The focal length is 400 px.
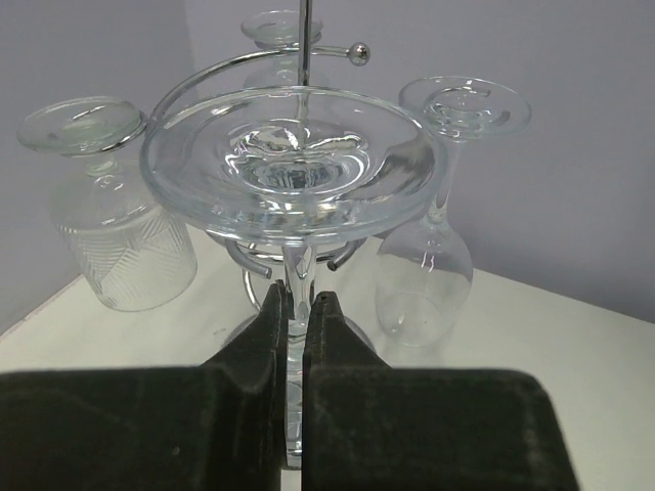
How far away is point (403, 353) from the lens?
0.379 meters

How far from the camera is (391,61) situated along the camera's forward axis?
40.7 cm

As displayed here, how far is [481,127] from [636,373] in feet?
1.064

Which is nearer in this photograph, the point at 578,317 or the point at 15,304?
the point at 15,304

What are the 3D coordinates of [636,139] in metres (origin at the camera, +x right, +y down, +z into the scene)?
(0.273, -0.099, 0.354)

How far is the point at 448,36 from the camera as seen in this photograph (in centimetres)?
37.0

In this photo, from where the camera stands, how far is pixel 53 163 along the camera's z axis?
0.376 meters

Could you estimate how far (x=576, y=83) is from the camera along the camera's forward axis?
34.9 centimetres

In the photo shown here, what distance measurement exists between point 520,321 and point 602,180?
16.0cm

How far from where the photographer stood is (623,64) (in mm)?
326

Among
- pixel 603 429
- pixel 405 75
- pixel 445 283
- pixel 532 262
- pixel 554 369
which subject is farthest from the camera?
pixel 532 262

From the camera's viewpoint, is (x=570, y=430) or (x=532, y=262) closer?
(x=570, y=430)

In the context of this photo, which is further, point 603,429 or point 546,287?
point 546,287

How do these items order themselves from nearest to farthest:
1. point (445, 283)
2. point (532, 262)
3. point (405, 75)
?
point (445, 283) < point (405, 75) < point (532, 262)

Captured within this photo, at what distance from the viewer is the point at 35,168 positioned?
36.2cm

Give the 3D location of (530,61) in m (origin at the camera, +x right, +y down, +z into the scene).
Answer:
(0.179, -0.168, 0.354)

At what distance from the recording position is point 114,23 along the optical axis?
0.387 m

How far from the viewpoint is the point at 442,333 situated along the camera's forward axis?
389 millimetres

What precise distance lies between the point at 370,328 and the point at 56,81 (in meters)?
0.369

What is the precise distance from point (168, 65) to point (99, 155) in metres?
0.320

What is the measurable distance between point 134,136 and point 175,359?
22.7 cm

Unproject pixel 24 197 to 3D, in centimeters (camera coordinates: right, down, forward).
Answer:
(-27.9, -4.8, 36.1)

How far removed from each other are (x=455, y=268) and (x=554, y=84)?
203mm
